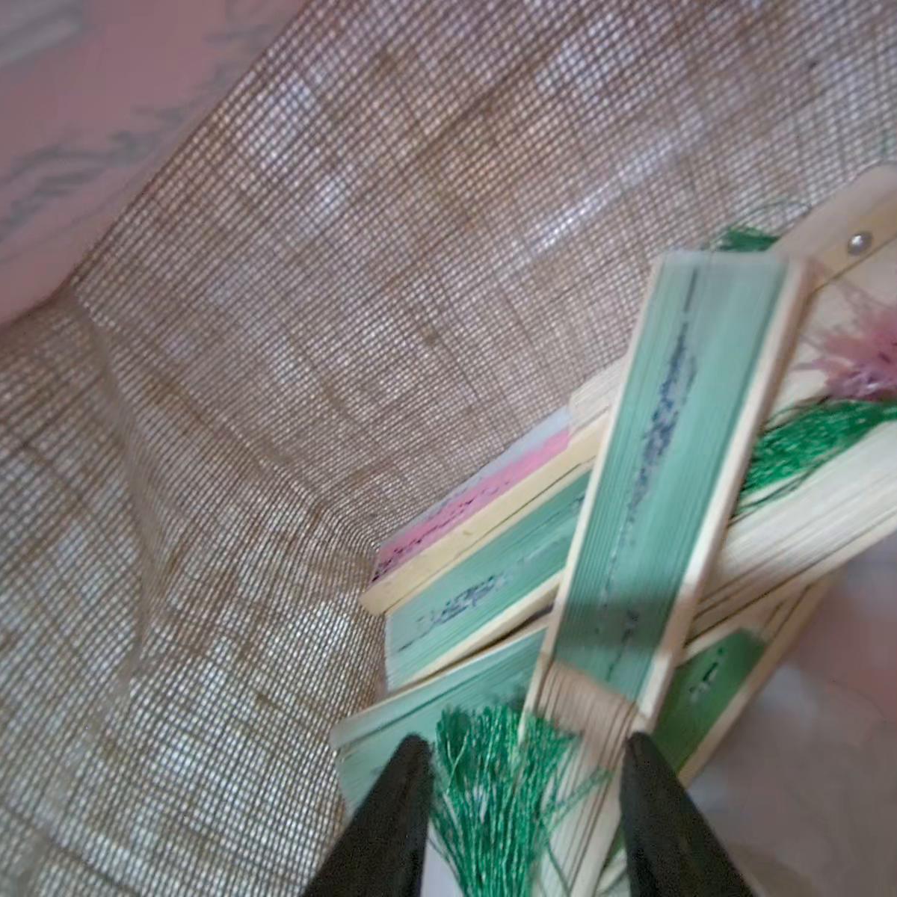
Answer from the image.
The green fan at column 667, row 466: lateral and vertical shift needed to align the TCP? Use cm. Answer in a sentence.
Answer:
The lateral and vertical move bringing the gripper in line with the green fan at column 667, row 466 is 3.6 centimetres to the right and 3.0 centimetres up.
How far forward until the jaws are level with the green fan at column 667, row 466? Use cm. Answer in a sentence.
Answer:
The remaining forward travel before the fingers are even with the green fan at column 667, row 466 is 5.5 centimetres.
